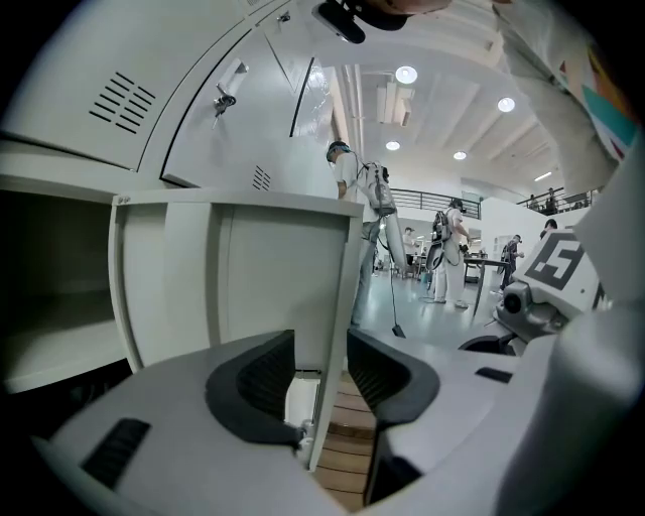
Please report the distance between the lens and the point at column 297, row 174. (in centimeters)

44.3

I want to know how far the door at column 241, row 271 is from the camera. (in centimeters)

12.0

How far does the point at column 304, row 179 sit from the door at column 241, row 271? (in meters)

0.422

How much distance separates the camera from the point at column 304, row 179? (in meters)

0.452

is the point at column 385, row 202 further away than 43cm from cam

yes

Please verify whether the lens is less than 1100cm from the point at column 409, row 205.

yes

